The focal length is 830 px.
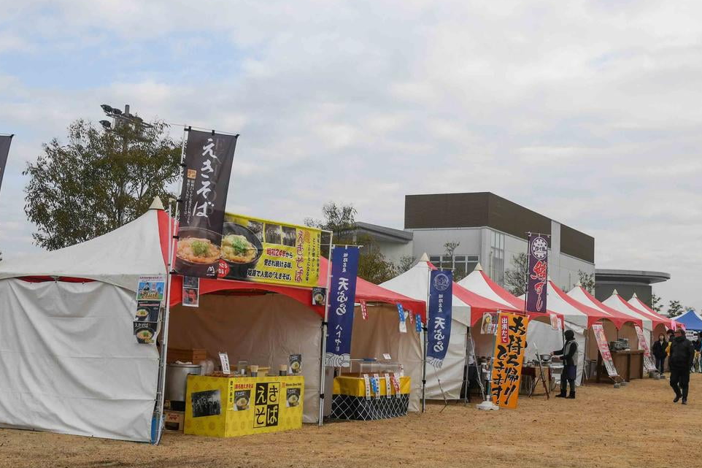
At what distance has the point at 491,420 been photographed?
39.4ft

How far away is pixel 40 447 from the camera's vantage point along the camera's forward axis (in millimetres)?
8420

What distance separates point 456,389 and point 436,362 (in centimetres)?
106

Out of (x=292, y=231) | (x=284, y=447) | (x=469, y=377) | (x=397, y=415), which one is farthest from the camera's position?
(x=469, y=377)

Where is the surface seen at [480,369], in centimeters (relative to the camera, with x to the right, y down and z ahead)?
(243, 255, 1543)

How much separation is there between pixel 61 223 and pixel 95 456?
41.4 ft

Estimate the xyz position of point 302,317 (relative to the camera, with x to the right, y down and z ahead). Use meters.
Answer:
(-0.65, 1.12, 11.23)

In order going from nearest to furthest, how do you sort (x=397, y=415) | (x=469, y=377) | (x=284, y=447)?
(x=284, y=447) < (x=397, y=415) < (x=469, y=377)

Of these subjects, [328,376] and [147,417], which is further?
[328,376]

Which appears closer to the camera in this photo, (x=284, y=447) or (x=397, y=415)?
(x=284, y=447)

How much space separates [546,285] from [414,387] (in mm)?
4143

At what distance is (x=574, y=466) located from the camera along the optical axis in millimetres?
7909

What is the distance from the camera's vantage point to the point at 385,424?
1120 cm

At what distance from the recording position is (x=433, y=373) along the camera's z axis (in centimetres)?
1487

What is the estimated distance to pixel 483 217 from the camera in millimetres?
52538

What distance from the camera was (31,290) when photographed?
1007 centimetres

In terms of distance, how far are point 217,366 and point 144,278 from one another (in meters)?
2.29

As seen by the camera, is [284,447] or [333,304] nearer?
[284,447]

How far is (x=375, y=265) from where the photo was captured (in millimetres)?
28155

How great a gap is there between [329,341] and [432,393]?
15.7ft

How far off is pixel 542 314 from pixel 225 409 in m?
8.87

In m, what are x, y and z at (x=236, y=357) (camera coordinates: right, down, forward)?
(-1.67, 1.81, 12.21)

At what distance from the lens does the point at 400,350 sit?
535 inches
